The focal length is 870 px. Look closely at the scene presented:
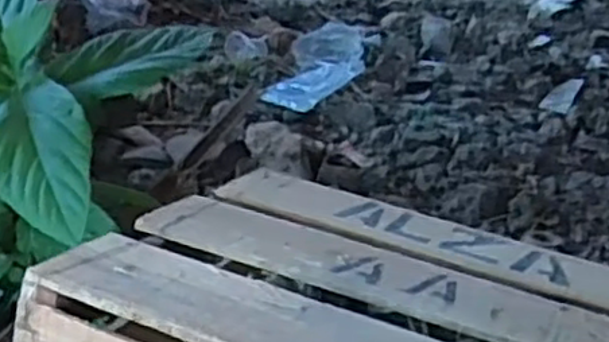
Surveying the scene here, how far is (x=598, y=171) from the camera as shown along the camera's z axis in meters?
1.575

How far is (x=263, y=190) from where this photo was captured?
31.20 inches

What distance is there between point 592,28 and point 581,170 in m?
0.778

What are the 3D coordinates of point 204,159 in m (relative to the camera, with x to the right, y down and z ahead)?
(-0.167, -0.019, 1.432)

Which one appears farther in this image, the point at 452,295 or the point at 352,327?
the point at 452,295

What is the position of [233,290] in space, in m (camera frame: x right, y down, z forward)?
(-0.048, 0.081, 0.585)

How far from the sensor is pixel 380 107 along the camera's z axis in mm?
1722

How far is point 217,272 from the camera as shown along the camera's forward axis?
0.608m

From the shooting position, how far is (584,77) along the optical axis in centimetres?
192.5

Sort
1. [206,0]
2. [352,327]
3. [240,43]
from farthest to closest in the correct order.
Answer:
[206,0], [240,43], [352,327]

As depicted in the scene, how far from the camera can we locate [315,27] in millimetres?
2019

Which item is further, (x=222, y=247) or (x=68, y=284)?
(x=222, y=247)

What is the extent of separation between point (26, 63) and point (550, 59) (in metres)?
1.359

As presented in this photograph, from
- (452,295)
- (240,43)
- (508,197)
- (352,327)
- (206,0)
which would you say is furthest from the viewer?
(206,0)

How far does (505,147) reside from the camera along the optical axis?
5.287 ft

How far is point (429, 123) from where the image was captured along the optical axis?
1.652 meters

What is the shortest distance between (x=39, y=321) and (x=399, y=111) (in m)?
1.222

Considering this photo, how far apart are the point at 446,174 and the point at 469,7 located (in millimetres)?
916

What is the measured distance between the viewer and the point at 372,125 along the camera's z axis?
5.415 ft

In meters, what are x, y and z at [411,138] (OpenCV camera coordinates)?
(0.197, -0.061, 1.599)

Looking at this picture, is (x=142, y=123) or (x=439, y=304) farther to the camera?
(x=142, y=123)

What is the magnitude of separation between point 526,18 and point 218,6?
80.6 cm

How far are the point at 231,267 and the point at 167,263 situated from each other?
4.7cm
